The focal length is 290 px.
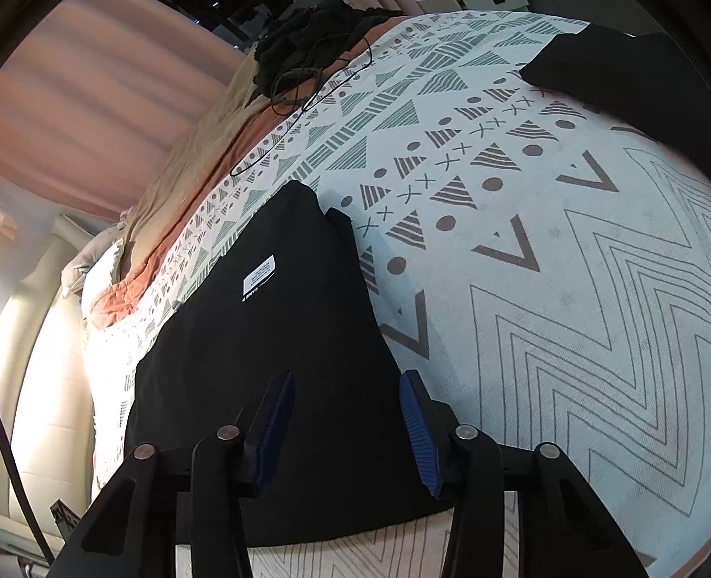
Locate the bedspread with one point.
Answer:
[564, 290]

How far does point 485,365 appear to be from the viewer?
0.145m

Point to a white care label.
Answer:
[258, 276]

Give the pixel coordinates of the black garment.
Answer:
(279, 342)

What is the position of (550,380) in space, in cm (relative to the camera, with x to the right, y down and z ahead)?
(9.5, 4.3, 12.0)

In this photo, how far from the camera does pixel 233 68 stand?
3.427 feet

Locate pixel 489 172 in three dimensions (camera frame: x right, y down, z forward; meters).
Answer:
(0.103, -0.090, 0.204)

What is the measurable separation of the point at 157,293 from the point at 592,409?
0.869 m

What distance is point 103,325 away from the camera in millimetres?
797

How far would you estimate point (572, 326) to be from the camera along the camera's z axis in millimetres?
125

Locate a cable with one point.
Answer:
(318, 82)

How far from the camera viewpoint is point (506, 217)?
179mm

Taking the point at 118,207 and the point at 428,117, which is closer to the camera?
the point at 428,117

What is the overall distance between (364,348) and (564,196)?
16.2 centimetres

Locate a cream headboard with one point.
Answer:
(31,361)

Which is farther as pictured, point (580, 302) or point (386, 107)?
point (386, 107)

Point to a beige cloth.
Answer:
(192, 166)

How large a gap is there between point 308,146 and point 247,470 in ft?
1.665

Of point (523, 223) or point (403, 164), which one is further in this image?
point (403, 164)

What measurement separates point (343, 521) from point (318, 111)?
25.05 inches

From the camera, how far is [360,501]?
0.121m

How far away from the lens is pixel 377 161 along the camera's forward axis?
11.98 inches

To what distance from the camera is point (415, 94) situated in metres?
0.344
